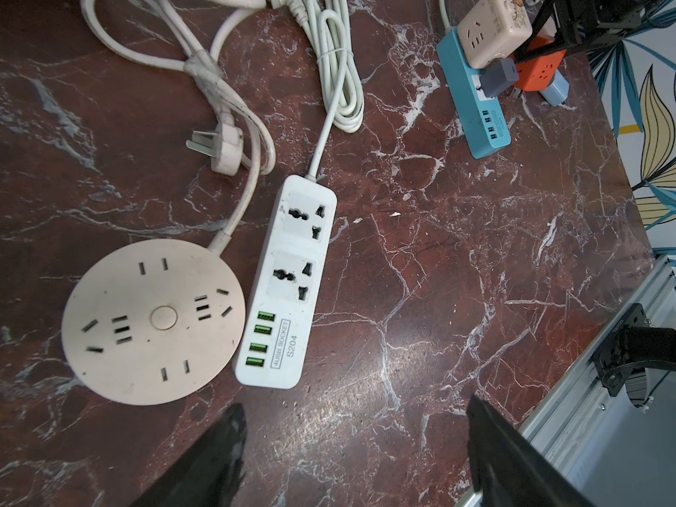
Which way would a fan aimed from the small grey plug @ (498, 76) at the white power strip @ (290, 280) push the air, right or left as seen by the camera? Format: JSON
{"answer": "left"}
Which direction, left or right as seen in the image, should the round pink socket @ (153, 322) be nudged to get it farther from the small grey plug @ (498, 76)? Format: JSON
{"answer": "left"}
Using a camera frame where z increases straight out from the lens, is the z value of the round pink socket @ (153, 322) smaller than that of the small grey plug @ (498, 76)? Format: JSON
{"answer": "yes"}
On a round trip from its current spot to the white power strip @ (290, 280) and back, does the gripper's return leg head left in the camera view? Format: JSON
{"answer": "no"}
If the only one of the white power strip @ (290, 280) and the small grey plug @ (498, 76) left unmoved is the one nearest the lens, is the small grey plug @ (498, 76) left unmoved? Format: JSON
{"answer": "no"}
